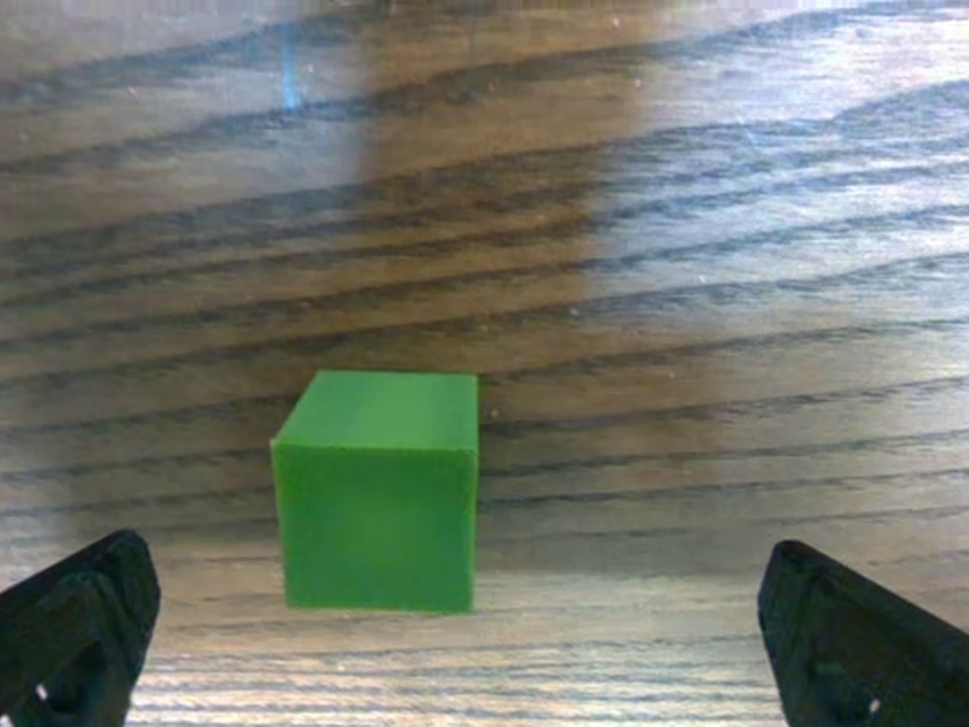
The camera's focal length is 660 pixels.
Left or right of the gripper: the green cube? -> Left.
